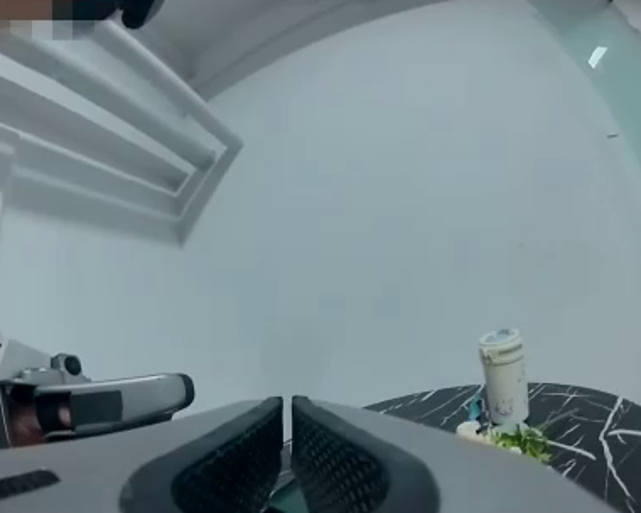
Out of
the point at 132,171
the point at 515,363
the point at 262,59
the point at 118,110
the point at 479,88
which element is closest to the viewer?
the point at 515,363

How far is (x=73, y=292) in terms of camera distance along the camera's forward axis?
69.2 centimetres

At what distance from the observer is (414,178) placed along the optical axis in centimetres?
100.3

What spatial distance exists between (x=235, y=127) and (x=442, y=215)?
3.854ft

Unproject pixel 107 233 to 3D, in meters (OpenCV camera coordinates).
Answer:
(-0.936, -0.116, 0.903)

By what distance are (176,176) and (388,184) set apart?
3.881 ft

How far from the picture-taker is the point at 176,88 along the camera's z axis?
838mm

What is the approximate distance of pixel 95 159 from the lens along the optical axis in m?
0.907

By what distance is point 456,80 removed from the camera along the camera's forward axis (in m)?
1.008

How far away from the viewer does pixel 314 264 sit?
3.504ft

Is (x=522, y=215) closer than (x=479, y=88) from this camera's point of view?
Yes

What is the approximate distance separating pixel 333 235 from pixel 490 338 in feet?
2.359

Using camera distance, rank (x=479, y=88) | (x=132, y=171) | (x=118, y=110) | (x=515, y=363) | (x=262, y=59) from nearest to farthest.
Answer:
(x=515, y=363) < (x=118, y=110) < (x=479, y=88) < (x=132, y=171) < (x=262, y=59)

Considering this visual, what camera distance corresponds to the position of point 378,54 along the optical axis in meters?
1.139

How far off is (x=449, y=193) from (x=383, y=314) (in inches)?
21.33

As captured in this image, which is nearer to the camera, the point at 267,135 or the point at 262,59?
the point at 267,135

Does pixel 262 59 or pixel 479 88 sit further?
pixel 262 59

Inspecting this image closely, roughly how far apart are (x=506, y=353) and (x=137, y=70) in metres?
1.356

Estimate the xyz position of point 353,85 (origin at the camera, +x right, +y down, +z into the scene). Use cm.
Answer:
(17.7, -84.7, 114.7)

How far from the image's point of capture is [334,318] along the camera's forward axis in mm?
1011

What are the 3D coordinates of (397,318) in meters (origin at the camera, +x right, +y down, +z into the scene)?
(0.296, 0.232, 0.947)

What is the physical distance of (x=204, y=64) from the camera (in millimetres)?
1645

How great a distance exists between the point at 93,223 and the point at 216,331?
760 millimetres
